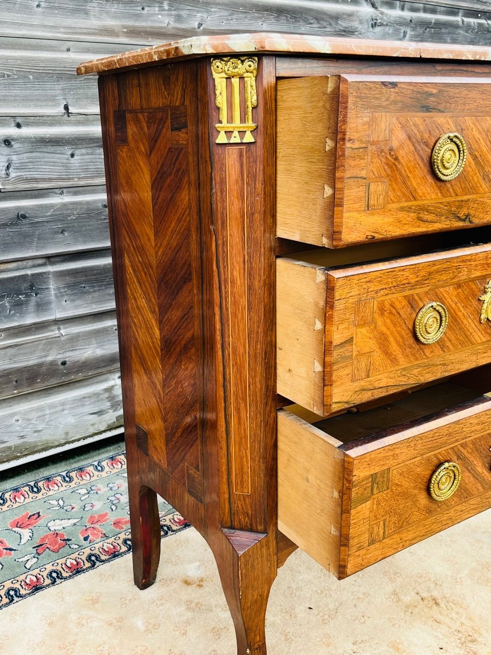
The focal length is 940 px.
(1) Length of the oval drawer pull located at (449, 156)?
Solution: Looks like 6.3 cm.
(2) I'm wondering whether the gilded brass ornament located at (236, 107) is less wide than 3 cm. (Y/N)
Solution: N
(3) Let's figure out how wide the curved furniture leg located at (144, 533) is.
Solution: I'd say 4.7 cm.
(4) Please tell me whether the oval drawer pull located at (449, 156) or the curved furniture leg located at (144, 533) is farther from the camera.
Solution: My answer is the curved furniture leg.
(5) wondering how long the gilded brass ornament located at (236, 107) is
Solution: It's about 10.0 cm long.
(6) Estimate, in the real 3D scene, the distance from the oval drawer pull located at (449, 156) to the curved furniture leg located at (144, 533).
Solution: Best guess: 81.0 cm.
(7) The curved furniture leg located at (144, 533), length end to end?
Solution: 18.0 cm or so.
